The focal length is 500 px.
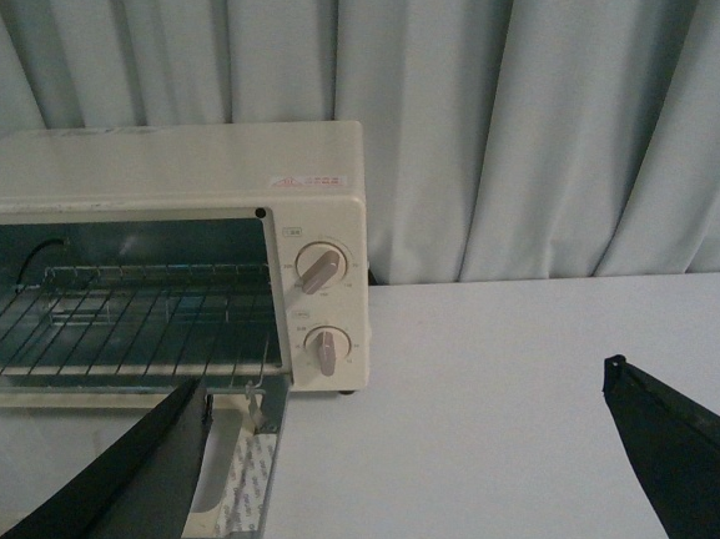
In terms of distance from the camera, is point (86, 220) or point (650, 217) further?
point (650, 217)

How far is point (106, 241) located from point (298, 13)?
0.932 ft

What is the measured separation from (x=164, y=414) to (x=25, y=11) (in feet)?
1.672

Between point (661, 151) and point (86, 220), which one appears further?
point (661, 151)

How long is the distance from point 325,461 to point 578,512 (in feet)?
0.614

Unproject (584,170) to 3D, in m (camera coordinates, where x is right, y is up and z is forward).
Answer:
(0.234, 0.104, 0.523)

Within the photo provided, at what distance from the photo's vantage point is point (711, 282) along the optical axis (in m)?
0.602

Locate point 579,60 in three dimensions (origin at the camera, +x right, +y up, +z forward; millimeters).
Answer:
(197, 188, 449)

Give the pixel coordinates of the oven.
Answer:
(197,166)

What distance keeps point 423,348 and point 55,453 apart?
337 millimetres

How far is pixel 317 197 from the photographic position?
320 mm

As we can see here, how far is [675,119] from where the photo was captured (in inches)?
18.94

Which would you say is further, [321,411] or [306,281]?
[321,411]

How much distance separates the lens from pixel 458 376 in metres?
0.471

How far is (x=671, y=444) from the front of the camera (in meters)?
0.083

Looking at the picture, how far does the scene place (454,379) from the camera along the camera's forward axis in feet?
1.529

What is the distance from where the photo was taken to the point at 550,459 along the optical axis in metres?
0.390

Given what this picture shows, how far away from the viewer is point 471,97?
0.474 m
